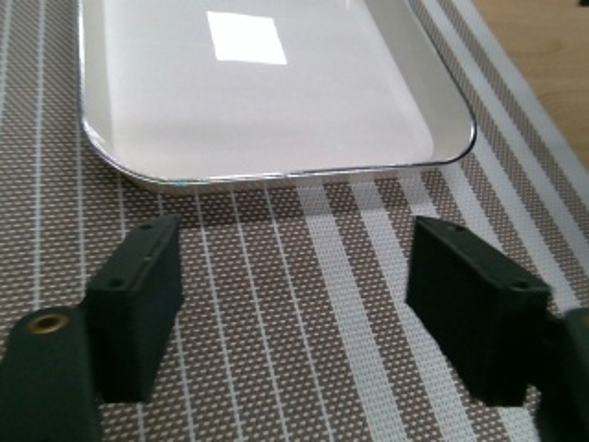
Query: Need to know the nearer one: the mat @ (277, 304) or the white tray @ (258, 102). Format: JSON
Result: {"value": "mat"}
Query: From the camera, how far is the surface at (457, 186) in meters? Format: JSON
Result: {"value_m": 0.176}
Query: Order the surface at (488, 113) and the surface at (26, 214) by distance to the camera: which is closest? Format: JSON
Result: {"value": "surface at (26, 214)"}
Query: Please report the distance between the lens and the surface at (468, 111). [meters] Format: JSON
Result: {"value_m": 0.169}
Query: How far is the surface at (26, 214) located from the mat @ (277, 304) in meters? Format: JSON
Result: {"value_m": 0.084}
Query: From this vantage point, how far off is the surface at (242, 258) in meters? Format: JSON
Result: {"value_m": 0.132}
